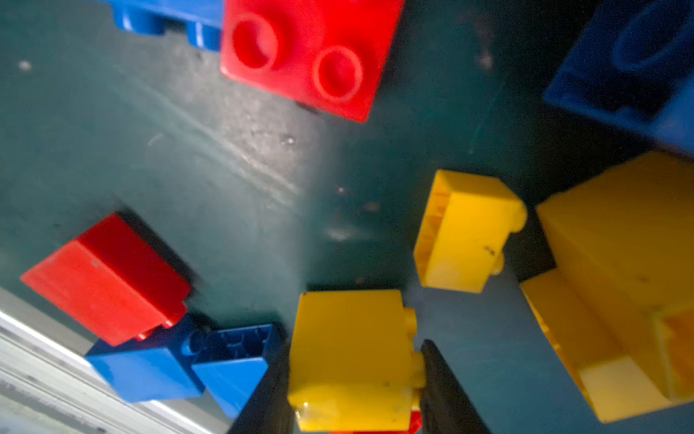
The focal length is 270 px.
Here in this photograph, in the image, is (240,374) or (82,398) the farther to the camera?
(82,398)

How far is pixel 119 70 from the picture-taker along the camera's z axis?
0.073 metres

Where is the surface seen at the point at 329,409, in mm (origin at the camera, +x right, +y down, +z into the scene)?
(-5, 53, 80)

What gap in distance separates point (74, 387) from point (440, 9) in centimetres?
23.8

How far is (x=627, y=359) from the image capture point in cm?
7.1

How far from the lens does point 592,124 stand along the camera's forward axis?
0.075m

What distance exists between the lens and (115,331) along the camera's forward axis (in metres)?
0.102

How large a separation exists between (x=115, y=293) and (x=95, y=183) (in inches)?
1.40

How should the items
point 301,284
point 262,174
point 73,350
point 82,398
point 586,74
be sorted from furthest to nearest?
point 82,398 > point 73,350 > point 301,284 > point 262,174 > point 586,74

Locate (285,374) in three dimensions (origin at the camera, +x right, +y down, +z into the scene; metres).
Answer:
(-0.019, 0.046, 0.084)

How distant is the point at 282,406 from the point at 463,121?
0.312ft

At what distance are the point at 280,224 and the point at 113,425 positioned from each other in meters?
0.187

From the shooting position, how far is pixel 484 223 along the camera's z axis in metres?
0.075

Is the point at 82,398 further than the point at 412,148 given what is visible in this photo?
Yes

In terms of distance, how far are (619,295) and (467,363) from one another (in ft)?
0.287

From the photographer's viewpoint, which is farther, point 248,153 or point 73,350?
point 73,350

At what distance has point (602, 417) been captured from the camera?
8.3 cm

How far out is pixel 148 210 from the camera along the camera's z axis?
0.094 m

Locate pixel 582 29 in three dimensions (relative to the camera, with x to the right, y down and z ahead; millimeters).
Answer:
(58, -44, 65)

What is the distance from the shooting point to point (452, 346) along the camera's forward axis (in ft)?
0.407

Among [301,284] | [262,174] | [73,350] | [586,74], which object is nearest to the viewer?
[586,74]

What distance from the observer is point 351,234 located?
0.096m

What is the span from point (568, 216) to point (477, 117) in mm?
36
